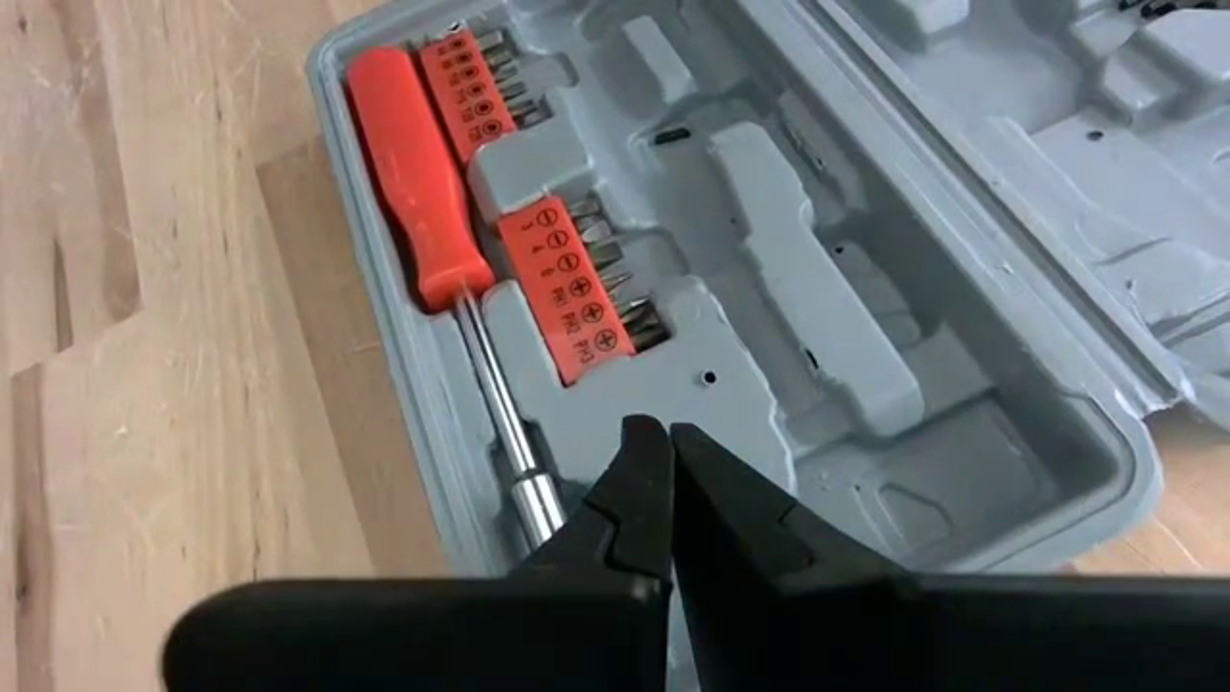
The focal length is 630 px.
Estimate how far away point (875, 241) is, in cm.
14.7
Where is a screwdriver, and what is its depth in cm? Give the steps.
Pixel: (416, 172)
Edges: (428, 308), (493, 284)
Apparent size = sqrt((493 - 428)^2 + (308 - 284)^2) = 69 px
Actual size ≈ 1.6 cm
Distance = focal length * actual size / apparent size = 630 * 1.6 / 69 = 14.6 cm
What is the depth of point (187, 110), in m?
0.221
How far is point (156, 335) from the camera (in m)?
0.182
